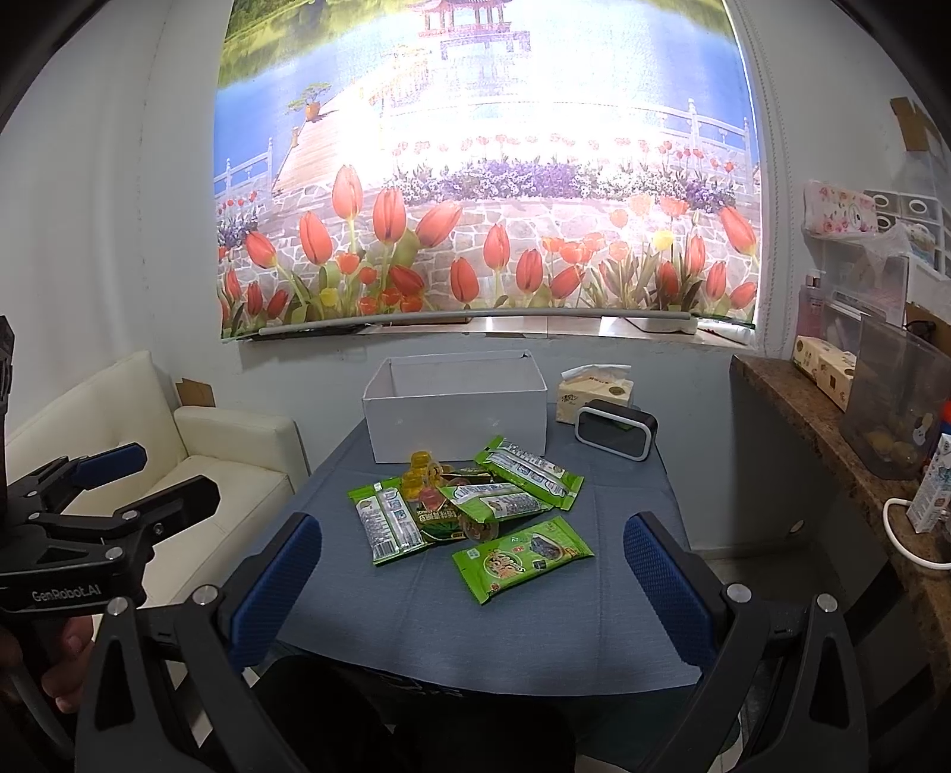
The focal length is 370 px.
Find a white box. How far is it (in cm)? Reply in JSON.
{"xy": [444, 406], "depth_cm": 54.7}
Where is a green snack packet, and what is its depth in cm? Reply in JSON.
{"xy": [503, 562], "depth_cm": 38.3}
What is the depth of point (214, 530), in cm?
75.9
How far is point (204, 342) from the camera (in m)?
1.011
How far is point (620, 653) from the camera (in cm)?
27.4
